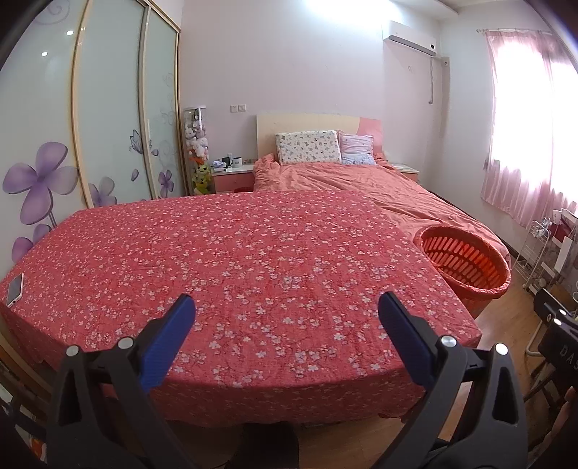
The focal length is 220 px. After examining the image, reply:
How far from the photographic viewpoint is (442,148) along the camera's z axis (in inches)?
94.76

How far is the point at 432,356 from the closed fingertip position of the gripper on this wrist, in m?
0.089

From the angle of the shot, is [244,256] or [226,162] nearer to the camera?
[244,256]

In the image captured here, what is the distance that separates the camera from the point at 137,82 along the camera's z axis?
1.073 metres

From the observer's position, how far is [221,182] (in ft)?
6.787

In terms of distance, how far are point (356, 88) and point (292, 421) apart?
280.5 centimetres

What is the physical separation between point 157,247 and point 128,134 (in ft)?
4.366

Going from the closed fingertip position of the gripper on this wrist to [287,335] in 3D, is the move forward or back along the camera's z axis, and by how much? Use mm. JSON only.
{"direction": "forward", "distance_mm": 108}

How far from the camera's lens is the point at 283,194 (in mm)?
644

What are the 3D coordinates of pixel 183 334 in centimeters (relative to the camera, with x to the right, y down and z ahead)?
(-5.0, 4.7, 9.1)

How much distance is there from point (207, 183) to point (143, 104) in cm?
113.5

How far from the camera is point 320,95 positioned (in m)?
2.083

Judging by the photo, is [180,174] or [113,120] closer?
[113,120]

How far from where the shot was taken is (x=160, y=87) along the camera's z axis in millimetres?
1438

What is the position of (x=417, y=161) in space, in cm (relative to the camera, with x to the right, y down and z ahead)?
(180.7, -104.3, 259.6)

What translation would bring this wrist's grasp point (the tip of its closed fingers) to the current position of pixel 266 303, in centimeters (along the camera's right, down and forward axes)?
(-2.8, 5.4, 15.2)

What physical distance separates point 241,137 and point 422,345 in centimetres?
248.3

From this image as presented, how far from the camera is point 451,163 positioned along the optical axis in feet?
7.547

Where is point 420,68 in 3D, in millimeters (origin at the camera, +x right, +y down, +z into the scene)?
(1769, -2243, 1918)

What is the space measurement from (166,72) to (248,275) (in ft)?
7.553

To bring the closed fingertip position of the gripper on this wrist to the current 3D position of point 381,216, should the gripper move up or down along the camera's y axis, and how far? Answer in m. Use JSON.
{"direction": "up", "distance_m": 0.083}

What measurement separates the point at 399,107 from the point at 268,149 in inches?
69.48

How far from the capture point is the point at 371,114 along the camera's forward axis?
223.5 cm

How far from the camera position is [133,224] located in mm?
490

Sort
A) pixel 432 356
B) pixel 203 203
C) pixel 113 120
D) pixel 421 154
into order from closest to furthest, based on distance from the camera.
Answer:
pixel 432 356
pixel 203 203
pixel 113 120
pixel 421 154

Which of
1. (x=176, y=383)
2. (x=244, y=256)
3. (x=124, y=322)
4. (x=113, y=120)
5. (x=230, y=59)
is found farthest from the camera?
(x=230, y=59)

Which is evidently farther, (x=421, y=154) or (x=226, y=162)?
(x=421, y=154)
